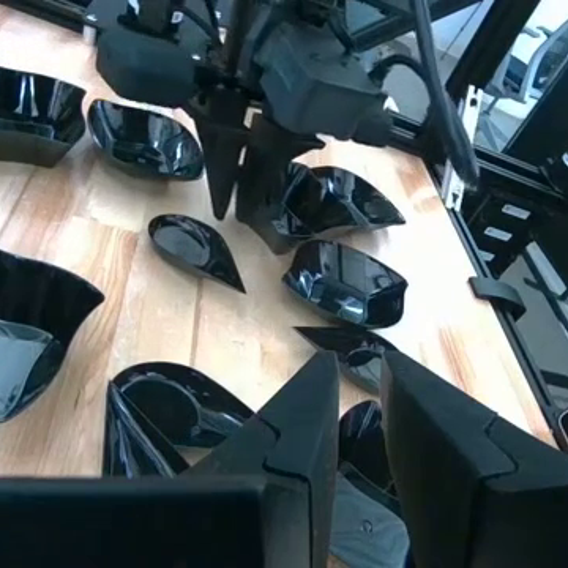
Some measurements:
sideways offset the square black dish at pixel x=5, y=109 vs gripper It's 24.6 cm to the left.
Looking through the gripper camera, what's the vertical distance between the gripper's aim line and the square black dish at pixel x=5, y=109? 5.2 cm up relative to the gripper axis.
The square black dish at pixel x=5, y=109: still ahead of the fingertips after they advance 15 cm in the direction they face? Yes
